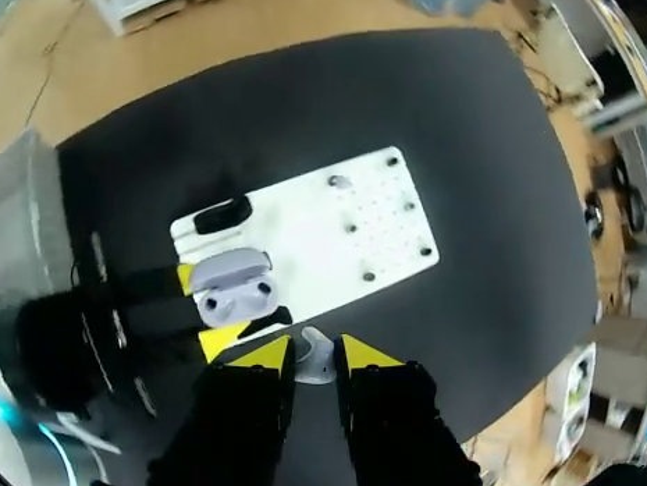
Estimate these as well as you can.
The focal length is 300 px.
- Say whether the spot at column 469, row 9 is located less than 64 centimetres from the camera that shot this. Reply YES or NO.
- NO
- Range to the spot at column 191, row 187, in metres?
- 0.321 metres
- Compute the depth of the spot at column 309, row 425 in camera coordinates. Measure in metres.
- 0.328 metres
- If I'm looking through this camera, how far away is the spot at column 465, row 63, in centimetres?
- 38.7 centimetres
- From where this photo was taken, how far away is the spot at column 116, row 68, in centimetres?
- 99.0 centimetres
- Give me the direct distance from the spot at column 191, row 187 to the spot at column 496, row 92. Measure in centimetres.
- 49.8 centimetres
